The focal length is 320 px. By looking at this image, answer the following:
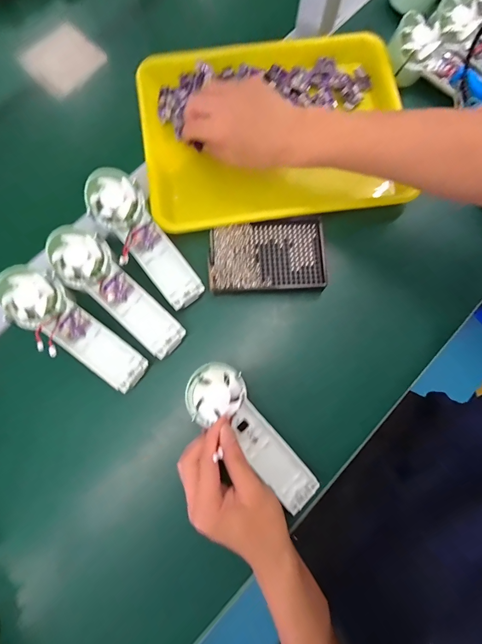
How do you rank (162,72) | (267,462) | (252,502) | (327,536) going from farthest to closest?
(162,72) → (327,536) → (267,462) → (252,502)

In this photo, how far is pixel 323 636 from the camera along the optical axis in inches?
11.35

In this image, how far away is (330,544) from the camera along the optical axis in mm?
373

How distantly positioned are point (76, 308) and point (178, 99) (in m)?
0.299

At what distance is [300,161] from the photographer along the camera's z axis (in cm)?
34.2

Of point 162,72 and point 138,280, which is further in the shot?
point 162,72

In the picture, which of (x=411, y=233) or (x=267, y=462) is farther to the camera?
(x=411, y=233)

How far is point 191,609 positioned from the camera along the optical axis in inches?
19.18

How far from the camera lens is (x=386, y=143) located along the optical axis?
304 mm

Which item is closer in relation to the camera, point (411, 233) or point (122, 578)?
point (411, 233)

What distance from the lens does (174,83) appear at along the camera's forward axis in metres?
0.424

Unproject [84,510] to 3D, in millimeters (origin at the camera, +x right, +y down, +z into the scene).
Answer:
(-229, 276, 466)

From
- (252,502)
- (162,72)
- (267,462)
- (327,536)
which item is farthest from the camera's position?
(162,72)

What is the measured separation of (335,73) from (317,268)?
27.8 cm

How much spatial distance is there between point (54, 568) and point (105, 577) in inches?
3.03

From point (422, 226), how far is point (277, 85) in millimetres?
263

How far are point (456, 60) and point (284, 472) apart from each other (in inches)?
22.15

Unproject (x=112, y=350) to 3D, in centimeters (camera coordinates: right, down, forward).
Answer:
(-14.5, 3.2, 35.7)

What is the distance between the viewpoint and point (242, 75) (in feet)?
1.364

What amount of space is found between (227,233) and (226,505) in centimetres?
29.1

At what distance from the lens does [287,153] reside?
339 mm

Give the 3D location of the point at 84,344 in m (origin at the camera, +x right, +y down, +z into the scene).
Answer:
(-0.174, 0.025, 0.353)

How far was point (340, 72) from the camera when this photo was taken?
430 millimetres
